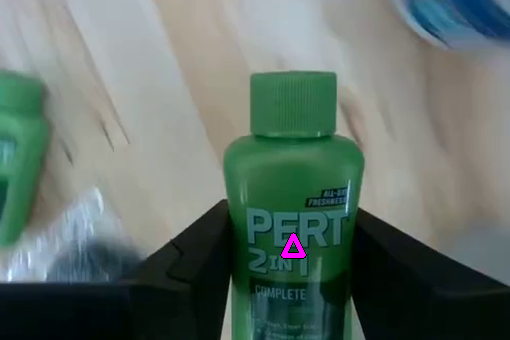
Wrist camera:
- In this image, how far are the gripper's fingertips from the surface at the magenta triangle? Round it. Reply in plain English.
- Approximately 3 centimeters.
